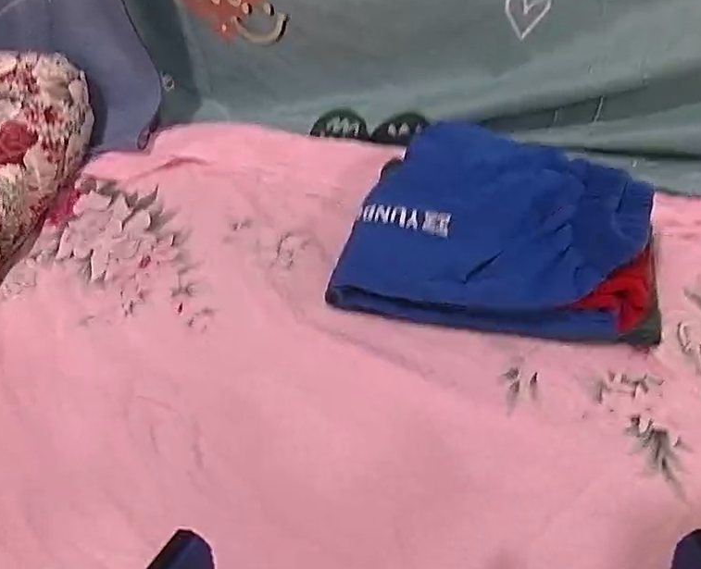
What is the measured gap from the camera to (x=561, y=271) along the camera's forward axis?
369 mm

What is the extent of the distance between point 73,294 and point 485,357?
39.6cm

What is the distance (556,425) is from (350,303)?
0.18 m

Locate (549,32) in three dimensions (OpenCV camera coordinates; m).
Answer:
(0.180, -0.251, 0.491)

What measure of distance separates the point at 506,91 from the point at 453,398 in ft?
1.07

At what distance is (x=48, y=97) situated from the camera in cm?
60.9

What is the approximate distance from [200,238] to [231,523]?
30.5 centimetres

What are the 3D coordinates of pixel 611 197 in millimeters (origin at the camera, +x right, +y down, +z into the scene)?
(191, -70, 390)

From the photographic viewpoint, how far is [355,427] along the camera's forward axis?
366mm

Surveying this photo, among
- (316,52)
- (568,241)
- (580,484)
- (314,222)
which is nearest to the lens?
(580,484)

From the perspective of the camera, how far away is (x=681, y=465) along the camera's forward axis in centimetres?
30.5

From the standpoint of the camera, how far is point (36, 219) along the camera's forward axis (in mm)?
624

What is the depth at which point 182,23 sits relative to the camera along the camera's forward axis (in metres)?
0.65

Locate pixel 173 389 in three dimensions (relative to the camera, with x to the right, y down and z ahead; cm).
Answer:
(-13.6, 7.5, 41.4)

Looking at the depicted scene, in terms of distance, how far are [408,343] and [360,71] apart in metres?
0.34

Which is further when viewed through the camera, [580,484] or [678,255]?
[678,255]

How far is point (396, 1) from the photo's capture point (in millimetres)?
528

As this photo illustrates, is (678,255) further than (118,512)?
Yes

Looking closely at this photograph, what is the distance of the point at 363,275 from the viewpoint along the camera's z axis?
1.345 ft

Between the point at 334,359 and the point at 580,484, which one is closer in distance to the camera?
the point at 580,484

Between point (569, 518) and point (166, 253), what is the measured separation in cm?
43.2

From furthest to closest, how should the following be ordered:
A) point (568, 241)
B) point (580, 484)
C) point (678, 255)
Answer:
point (678, 255), point (568, 241), point (580, 484)

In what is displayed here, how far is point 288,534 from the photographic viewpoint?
1.028 ft
